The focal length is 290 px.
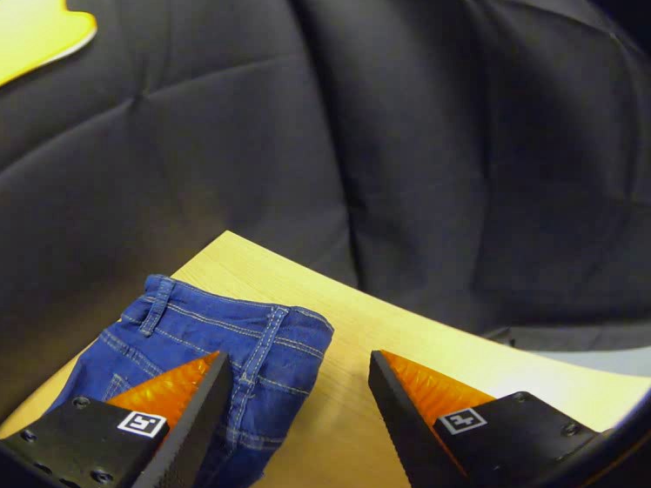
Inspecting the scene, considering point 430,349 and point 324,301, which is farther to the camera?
point 324,301

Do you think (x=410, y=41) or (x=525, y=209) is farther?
(x=525, y=209)

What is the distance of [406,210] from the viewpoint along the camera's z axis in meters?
0.51

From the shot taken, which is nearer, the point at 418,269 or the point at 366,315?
the point at 366,315

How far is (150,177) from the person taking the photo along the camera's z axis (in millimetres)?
238

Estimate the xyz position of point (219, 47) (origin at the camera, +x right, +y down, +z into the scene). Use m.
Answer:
(-0.114, -0.260, 0.230)

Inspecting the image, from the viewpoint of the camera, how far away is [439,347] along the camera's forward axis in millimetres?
197

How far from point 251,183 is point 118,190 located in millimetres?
170

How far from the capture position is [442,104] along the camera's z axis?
36.2 centimetres

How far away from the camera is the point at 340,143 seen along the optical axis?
1.465 feet

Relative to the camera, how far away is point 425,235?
1.768 ft

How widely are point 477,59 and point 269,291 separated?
477 millimetres

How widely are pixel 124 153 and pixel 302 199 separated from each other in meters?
0.28

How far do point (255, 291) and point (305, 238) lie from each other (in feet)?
0.70

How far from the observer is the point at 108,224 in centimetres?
22.1

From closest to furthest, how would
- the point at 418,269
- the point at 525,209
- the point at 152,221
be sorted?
the point at 152,221
the point at 525,209
the point at 418,269

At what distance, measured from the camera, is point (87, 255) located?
212mm

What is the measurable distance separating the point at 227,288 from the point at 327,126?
0.33m

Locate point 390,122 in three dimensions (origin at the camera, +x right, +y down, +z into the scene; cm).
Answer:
(10.9, -21.8, 40.0)

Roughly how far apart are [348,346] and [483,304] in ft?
2.07

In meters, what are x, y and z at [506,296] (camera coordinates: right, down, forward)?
(0.483, 0.159, 0.617)

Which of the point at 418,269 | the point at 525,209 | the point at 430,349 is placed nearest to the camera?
the point at 430,349

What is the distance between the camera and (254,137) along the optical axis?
1.053ft
